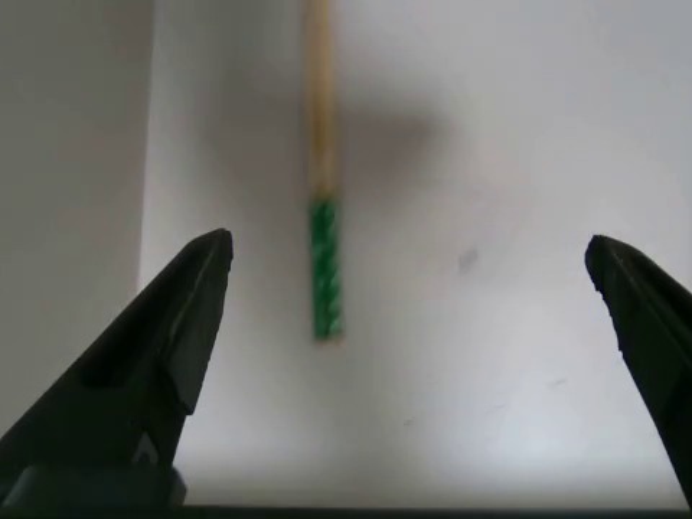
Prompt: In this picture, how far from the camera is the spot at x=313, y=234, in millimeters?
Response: 229

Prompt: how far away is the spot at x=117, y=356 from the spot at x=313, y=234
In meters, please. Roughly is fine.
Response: 0.15

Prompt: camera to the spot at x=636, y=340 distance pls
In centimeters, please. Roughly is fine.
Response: 10

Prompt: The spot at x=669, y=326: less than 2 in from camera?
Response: no

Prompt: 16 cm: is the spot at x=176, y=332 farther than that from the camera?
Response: no

